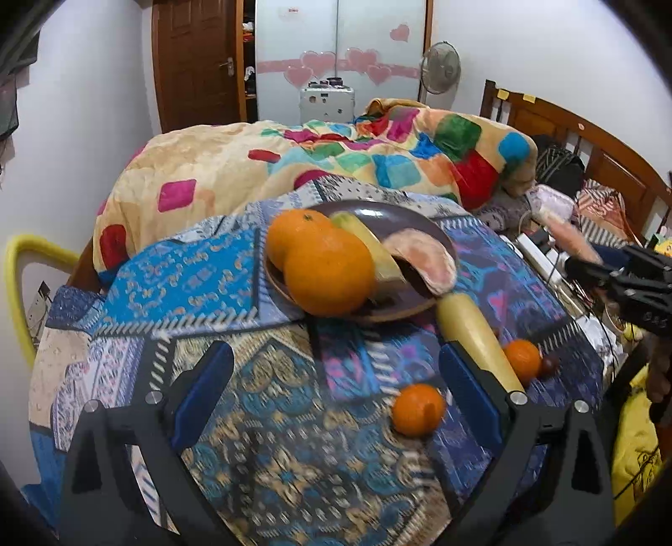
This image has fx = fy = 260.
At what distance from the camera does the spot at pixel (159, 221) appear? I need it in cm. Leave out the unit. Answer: 44.6
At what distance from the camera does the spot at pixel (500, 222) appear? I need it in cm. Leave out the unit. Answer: 63.7
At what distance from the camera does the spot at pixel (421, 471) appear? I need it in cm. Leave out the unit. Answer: 11.7
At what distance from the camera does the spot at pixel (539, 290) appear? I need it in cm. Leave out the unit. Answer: 23.3
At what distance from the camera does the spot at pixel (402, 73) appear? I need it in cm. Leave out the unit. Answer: 164.9
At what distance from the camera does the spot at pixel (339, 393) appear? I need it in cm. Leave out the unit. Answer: 16.3
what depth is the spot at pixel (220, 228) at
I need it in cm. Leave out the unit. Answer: 42.4
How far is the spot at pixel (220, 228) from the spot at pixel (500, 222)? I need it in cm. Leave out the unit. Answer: 71.9
